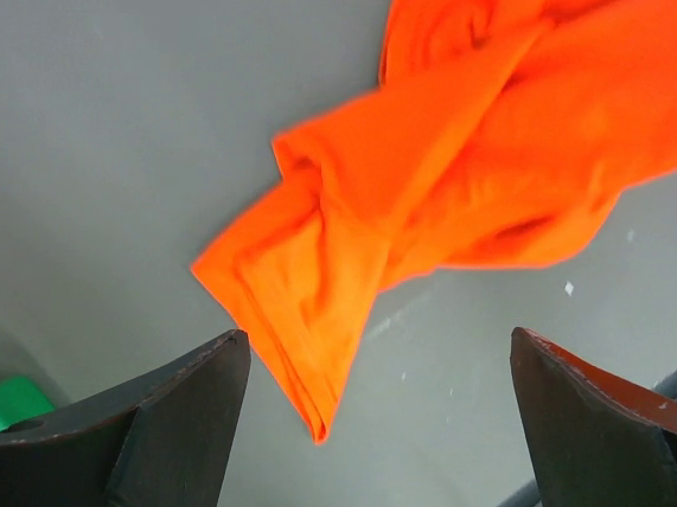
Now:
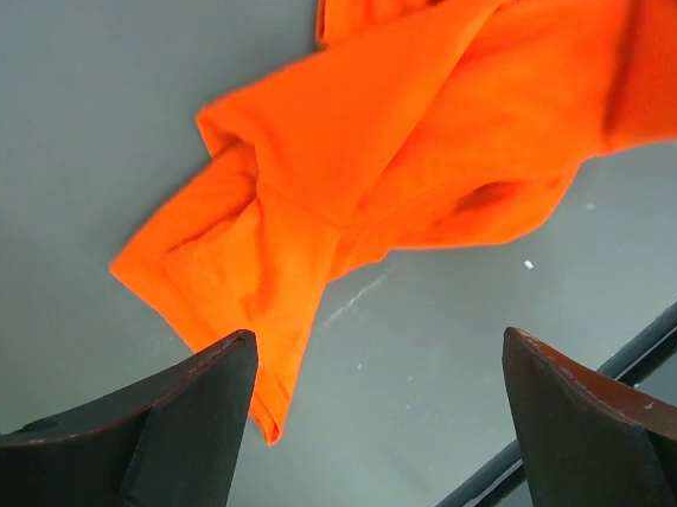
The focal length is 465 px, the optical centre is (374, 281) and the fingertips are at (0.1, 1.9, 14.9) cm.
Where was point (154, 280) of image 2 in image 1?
[227, 281]
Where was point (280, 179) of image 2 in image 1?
[340, 195]
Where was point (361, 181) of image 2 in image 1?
[410, 199]
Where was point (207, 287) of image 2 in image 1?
[272, 290]
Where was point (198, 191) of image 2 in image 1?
[270, 204]
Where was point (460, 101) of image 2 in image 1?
[501, 130]
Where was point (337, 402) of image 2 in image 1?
[381, 408]
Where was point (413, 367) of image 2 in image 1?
[454, 381]
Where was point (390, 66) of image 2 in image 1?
[440, 99]
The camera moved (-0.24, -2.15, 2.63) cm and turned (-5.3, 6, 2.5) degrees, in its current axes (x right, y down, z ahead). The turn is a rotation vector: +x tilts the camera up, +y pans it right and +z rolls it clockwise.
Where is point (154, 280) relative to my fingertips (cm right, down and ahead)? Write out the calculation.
Same point in image 1: (227, 281)
Lens distortion: small
Corrected for the turn = (227, 281) rotated by (5.3, -6, -2.5) degrees = (170, 245)
Disparity in y = 245 - 280 = -35 px
Pixels from centre = 245 - 281 = -36 px
Depth = (focal length * move down - pixels from centre * move ahead) / disparity = (465 * (-2.15) - (-36) * 2.63) / (-35) = (-999.75 - (-94.68)) / (-35) = -905.07 / (-35) = 25.9 cm
Right of the camera ~ -12.4 cm
Down from the camera ~ -0.1 cm
Offset = (right, down, depth) - fingertips = (-12.4, -0.1, 25.9) - (0.1, 1.9, 14.9) = (-12.5, -2.0, 11.0) cm
Would the fingertips close on that exact spot? no
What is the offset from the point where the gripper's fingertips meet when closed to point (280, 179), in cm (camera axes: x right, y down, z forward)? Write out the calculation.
Same point in image 1: (340, 195)
Lens distortion: small
Corrected for the turn = (340, 195) rotated by (5.3, -6, -2.5) degrees = (284, 151)
Disparity in y = 151 - 179 = -28 px
Pixels from centre = 151 - 281 = -130 px
Depth = (focal length * move down - pixels from centre * move ahead) / disparity = (465 * (-2.15) - (-130) * 2.63) / (-28) = (-999.75 - (-341.9)) / (-28) = -657.85 / (-28) = 23.5 cm
Right of the camera = (x - centre x) * depth / focal length = (280 - 374) * 23.5 / 465 = -4.8 cm
Down from the camera = (y - centre y) * depth / focal length = (179 - 281) * 23.5 / 465 = -5.2 cm
Offset = (right, down, depth) - fingertips = (-4.8, -5.2, 23.5) - (0.1, 1.9, 14.9) = (-4.9, -7.1, 8.6) cm
Would the fingertips close on that exact spot? no
